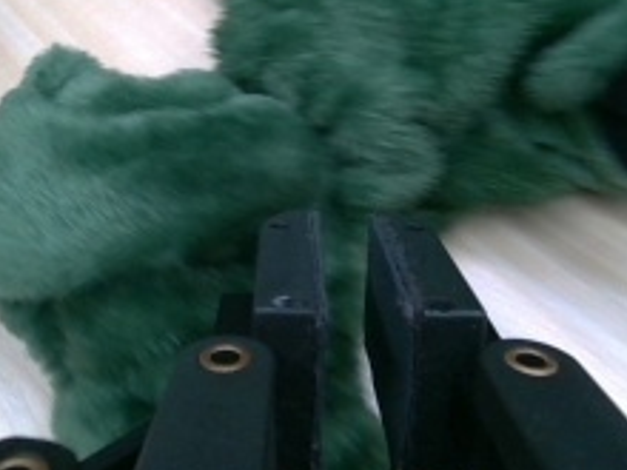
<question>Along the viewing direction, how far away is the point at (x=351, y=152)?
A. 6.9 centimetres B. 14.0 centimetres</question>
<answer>B</answer>
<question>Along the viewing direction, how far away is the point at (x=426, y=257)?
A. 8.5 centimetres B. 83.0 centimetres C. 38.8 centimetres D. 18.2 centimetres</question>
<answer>A</answer>
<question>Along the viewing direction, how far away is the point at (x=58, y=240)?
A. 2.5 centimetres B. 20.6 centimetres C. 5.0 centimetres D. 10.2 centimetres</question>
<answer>D</answer>
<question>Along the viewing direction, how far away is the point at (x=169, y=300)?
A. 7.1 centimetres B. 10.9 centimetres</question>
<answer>B</answer>
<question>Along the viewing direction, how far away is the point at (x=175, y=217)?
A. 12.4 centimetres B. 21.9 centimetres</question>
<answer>A</answer>
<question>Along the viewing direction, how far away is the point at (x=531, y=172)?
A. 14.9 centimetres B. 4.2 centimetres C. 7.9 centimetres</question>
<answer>A</answer>
